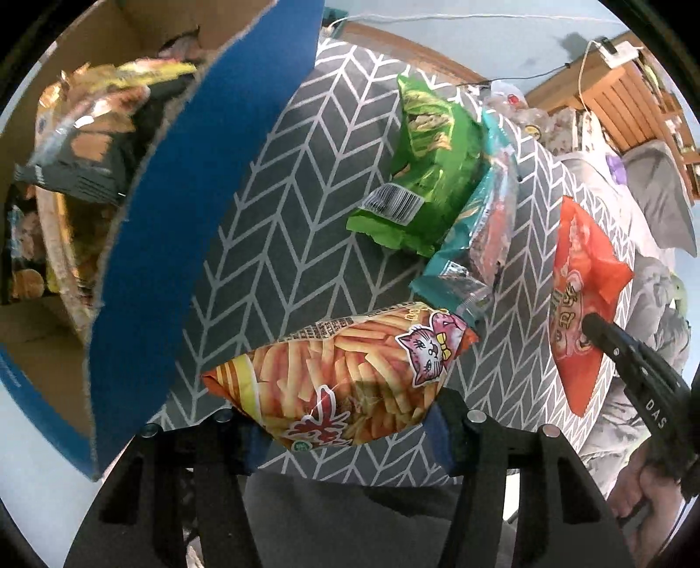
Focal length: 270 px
What's the depth of the counter at pixel (280, 227) in this frame?
[1] 75.8cm
[2] 17.4cm
[3] 8.3cm
[4] 36.3cm

[2]

Which of the surface at (535, 365) and the box at pixel (145, 245) is at the front, depth-wise?
[1] the box at pixel (145, 245)
[2] the surface at (535, 365)

[1]

am i right that the surface at (523, 200) is further from camera than the surface at (337, 122)
[1] Yes
[2] No

[1]

The surface at (203, 315) is how far from the camera?
[1] 55.8cm
[2] 9.2cm
[3] 16.8cm
[4] 30.6cm

[3]

More than 8cm between the camera and the surface at (374, 236)?
[1] No
[2] Yes

[2]

Estimate the camera's range to the surface at (255, 252).
[1] 7.9cm
[2] 17.2cm
[3] 37.4cm

[2]

